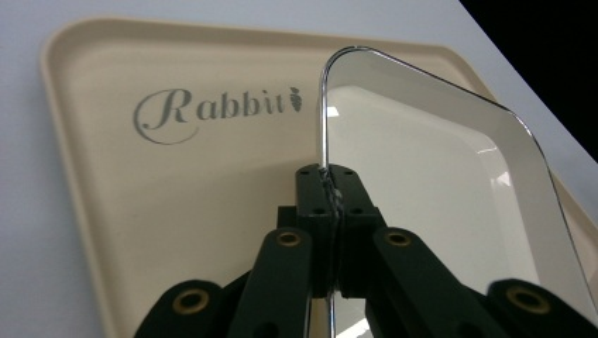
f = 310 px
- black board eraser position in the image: Black board eraser not found
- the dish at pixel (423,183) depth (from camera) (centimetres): 18.1
